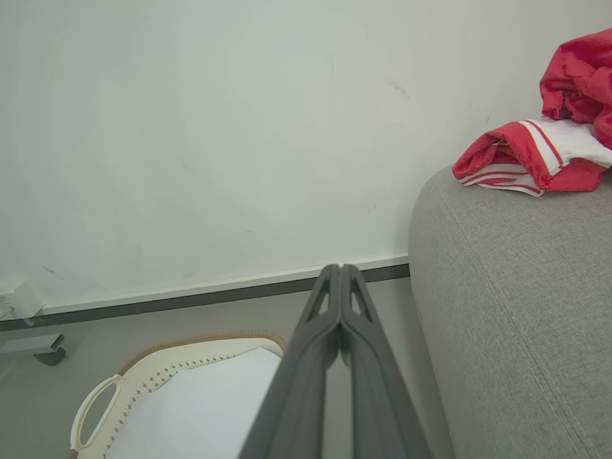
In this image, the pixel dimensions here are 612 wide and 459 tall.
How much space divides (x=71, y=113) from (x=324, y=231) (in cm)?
53.0

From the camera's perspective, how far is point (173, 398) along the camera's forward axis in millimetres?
537

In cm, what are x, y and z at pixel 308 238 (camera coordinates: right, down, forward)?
(0.3, 2.0, 72.3)

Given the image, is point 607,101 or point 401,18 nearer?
point 607,101

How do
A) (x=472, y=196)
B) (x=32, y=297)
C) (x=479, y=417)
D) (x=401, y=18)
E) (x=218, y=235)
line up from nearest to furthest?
1. (x=479, y=417)
2. (x=472, y=196)
3. (x=401, y=18)
4. (x=218, y=235)
5. (x=32, y=297)

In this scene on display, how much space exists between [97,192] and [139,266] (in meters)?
0.201

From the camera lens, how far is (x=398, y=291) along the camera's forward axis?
71.9 centimetres

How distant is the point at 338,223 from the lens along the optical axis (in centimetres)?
69.5

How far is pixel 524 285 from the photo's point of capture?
0.759 ft

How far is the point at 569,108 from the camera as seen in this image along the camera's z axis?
29.8 centimetres

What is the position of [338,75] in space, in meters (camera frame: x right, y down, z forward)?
(0.056, -0.262, 0.545)

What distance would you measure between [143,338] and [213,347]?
1.204 ft

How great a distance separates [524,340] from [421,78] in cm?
47.4

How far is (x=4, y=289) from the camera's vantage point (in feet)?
2.817

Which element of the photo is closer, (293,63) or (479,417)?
(479,417)

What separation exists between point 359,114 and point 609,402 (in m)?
0.532

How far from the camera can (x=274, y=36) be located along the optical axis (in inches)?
20.82

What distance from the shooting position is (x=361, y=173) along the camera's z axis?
2.064ft

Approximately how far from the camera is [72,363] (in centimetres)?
79.7

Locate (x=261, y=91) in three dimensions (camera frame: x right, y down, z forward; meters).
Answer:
(-0.078, -0.241, 0.574)

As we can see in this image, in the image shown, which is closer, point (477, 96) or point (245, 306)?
point (477, 96)

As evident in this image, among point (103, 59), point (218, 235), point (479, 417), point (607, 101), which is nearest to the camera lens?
point (479, 417)

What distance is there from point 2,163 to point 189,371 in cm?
59.3
